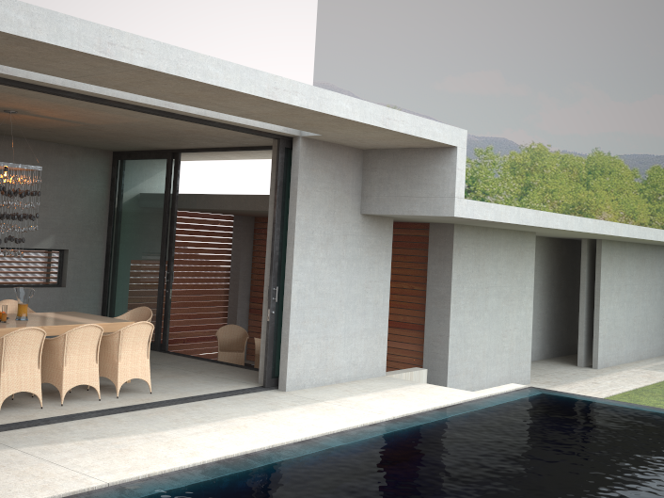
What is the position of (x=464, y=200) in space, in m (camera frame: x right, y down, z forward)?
(1.75, -0.66, 11.12)

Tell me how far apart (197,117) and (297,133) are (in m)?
1.62

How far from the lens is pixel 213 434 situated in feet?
26.9

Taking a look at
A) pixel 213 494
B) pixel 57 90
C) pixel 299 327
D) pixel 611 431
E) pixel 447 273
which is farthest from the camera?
pixel 447 273

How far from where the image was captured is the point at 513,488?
7.12 m

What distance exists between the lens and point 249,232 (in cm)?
1708

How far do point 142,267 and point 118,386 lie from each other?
4.40 metres

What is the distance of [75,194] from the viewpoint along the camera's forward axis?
13.6 meters

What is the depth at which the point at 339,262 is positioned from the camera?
11482 mm

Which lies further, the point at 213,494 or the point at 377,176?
the point at 377,176

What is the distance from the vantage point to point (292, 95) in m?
8.21

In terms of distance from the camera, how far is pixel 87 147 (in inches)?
538

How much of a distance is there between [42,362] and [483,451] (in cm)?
477

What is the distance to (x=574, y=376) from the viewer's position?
18239 mm

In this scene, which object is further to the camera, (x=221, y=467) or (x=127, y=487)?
(x=221, y=467)

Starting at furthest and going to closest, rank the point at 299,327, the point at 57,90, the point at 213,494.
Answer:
the point at 299,327
the point at 57,90
the point at 213,494

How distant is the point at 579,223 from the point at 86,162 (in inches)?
333

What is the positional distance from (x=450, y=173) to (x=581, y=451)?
3.94m

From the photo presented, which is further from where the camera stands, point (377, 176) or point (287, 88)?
point (377, 176)

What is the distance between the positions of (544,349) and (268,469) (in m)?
14.9

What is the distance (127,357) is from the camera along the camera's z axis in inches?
378

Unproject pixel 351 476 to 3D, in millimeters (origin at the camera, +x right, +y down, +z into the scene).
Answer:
(155, 1887, 7111)

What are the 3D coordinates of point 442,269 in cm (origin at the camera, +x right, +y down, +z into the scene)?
(185, 34, 1414)
